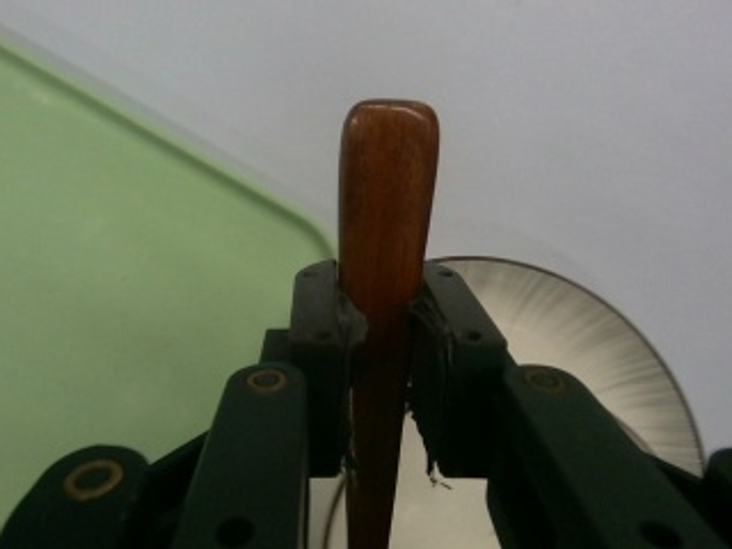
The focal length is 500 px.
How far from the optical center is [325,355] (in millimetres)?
74

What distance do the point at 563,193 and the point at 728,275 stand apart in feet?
0.282

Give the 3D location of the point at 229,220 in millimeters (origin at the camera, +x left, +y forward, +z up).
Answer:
(65, 231, 25)

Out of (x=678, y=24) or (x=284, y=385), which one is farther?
(x=678, y=24)

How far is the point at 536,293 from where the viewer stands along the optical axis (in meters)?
0.210

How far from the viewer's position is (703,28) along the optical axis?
259 millimetres

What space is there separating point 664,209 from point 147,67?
262mm

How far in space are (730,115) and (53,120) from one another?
13.03 inches

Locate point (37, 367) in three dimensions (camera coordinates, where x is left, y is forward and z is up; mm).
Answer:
(152, 219, -43)

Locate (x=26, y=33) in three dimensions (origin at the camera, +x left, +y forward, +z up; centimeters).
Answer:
(17.2, 23.8, 12.3)

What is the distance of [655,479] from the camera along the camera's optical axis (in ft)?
0.176

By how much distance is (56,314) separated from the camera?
222mm

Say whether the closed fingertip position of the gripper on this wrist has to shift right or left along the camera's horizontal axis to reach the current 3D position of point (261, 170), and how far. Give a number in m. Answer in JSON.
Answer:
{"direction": "left", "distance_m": 0.051}

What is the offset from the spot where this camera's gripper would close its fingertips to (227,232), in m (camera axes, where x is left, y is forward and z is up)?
(0.066, 0.118, 0.026)

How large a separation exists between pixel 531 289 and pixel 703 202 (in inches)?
4.33

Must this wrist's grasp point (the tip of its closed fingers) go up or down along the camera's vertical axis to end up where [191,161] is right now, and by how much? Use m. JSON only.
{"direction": "up", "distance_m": 0.060}

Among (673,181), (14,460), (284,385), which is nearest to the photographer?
(284,385)

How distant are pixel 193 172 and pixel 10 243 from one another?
0.094m

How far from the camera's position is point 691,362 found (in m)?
0.241

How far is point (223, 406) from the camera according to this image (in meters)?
0.064

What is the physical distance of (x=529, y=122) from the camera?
249 mm

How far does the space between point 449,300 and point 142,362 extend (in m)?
0.182

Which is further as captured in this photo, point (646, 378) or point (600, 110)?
point (600, 110)

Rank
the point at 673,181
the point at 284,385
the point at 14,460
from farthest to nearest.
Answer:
the point at 673,181 → the point at 14,460 → the point at 284,385

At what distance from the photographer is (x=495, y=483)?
0.248ft

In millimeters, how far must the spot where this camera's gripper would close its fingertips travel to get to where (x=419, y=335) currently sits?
27
